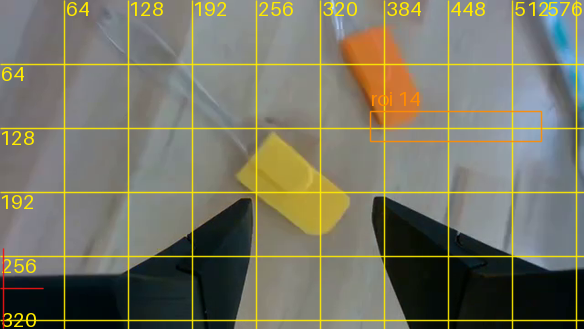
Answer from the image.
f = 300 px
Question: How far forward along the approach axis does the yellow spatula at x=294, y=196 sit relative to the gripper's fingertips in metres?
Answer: 0.047

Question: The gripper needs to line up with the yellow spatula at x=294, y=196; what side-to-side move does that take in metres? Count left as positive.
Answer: +0.009

